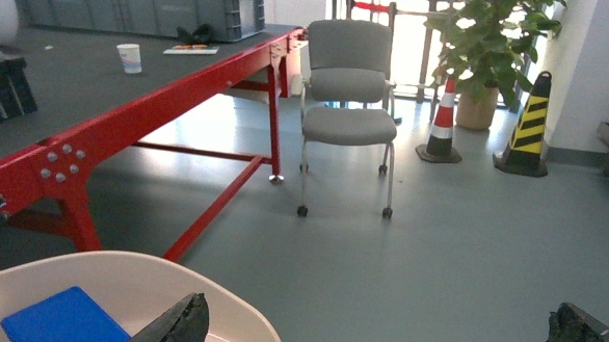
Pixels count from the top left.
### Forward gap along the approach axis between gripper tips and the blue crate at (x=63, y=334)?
3.8 inches along the approach axis.

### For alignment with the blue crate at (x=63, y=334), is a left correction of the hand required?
yes

